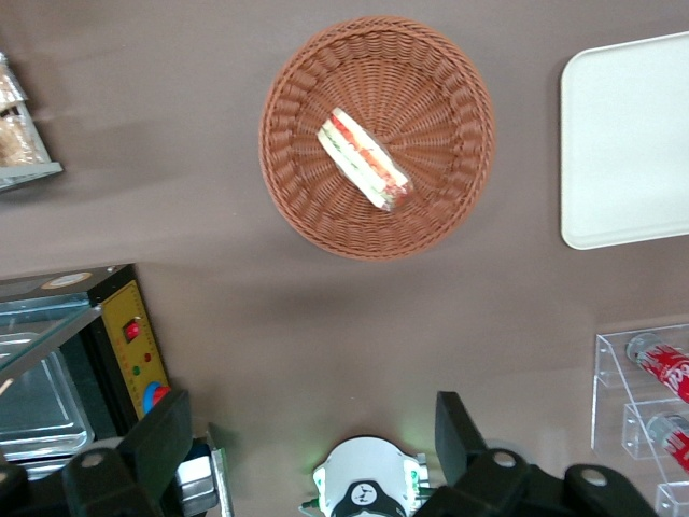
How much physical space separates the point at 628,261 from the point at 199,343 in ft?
2.21

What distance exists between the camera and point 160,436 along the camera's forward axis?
0.408 feet

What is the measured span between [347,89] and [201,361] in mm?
477

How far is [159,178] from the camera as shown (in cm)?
59.2

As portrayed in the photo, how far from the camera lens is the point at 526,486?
3.88 inches

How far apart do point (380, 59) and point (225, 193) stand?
27.7 centimetres

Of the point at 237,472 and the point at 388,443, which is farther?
the point at 237,472

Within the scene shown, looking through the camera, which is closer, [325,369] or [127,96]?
[127,96]

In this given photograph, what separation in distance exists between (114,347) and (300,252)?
11.18 inches

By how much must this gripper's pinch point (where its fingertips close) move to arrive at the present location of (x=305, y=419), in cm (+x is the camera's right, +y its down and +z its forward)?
(-6.1, 21.6, 55.7)

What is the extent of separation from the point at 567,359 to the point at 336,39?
58.9 centimetres

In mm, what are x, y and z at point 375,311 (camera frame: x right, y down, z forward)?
(43, 74, 653)

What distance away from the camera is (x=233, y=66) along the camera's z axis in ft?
1.78

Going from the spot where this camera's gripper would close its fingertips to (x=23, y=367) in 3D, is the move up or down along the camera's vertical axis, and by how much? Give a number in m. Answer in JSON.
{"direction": "down", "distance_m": 0.050}

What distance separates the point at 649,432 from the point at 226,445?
2.367 ft

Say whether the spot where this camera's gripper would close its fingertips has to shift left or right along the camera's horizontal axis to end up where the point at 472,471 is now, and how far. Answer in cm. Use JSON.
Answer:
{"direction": "right", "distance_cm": 4.3}

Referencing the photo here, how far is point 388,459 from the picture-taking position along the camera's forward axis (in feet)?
2.21

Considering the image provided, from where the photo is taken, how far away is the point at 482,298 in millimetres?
643

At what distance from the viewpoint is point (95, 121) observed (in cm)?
56.8

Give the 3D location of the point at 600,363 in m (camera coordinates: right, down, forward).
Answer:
(0.411, 0.162, 0.674)

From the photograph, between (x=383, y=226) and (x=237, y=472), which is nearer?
(x=383, y=226)

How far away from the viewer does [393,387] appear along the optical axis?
696mm

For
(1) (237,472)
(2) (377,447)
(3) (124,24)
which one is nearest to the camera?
(3) (124,24)

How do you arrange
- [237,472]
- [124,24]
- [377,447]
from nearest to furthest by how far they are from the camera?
[124,24] < [377,447] < [237,472]

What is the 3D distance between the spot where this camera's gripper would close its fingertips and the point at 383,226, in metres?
0.45

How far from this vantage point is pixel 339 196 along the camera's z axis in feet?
1.92

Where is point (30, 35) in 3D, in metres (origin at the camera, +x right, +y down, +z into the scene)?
(-0.406, -0.294, 0.536)
